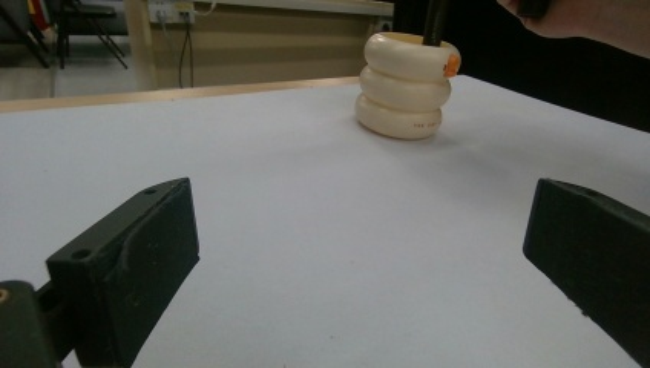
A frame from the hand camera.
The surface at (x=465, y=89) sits 0.596 m from the camera.
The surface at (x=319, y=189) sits 0.267 m from the camera.
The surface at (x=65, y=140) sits 0.282 m from the camera.
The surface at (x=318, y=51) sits 1.670 m from the camera.
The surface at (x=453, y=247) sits 0.226 m from the camera.
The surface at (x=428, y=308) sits 0.179 m from the camera.
